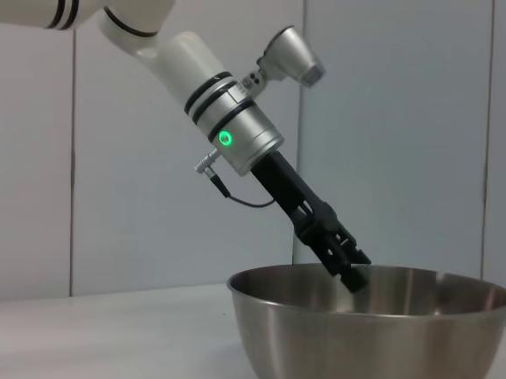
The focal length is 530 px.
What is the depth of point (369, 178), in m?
0.881
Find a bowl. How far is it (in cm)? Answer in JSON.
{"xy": [395, 353], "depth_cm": 35.3}
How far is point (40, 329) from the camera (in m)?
0.636
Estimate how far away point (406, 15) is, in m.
0.817
